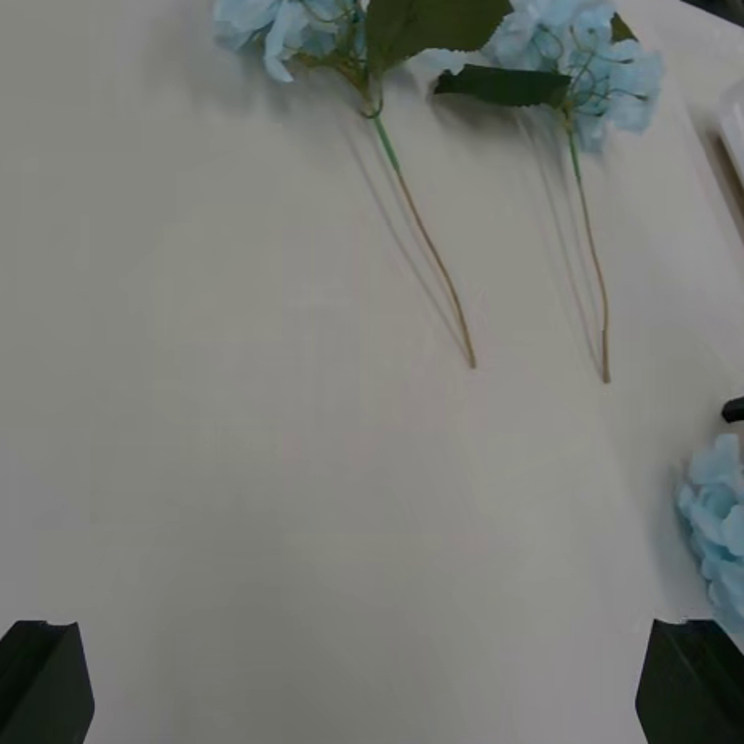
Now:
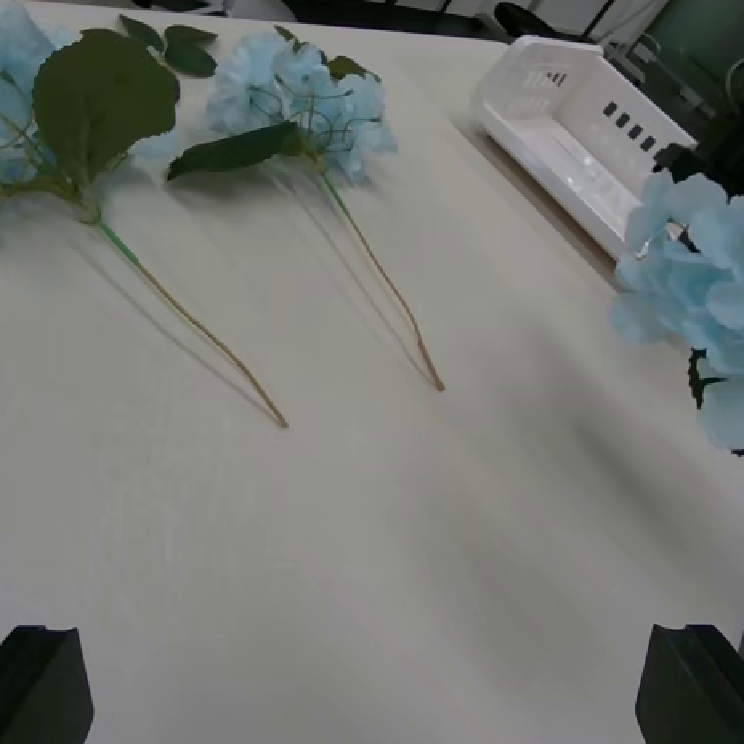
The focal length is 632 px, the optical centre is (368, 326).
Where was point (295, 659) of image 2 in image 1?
[431, 572]
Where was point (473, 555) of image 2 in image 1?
[590, 544]
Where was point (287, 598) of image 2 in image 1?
[437, 519]
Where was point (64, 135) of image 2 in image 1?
[381, 26]
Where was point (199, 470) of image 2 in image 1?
[398, 380]
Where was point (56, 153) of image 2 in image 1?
[368, 41]
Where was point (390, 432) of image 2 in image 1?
[554, 405]
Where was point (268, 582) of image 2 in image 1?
[427, 499]
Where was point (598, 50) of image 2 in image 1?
out of view
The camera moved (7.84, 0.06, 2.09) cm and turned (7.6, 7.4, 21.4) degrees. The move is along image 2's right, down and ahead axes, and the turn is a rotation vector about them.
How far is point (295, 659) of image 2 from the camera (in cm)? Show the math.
Same point in image 1: (431, 572)
Lens distortion: small
Without the rotation = (431, 572) rotated by (-7.6, -7.4, -21.4) degrees = (457, 641)
Parallax in x = 457 - 295 = 162 px
Pixels from centre = 457 - 368 = 89 px
Depth = (focal length * move right - pixels from centre * move ahead) / parallax = (632 * 7.84 - 89 * 2.09) / 162 = (4954.88 - 186.01) / 162 = 4768.87 / 162 = 29.4 cm
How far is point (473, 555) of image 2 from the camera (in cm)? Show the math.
Same point in image 1: (590, 544)
Lens distortion: small
Without the rotation = (590, 544) rotated by (-7.6, -7.4, -21.4) degrees = (590, 545)
Parallax in x = 590 - 473 = 117 px
Pixels from centre = 590 - 368 = 222 px
Depth = (focal length * move right - pixels from centre * move ahead) / parallax = (632 * 7.84 - 222 * 2.09) / 117 = (4954.88 - 463.98) / 117 = 4490.9 / 117 = 38.4 cm
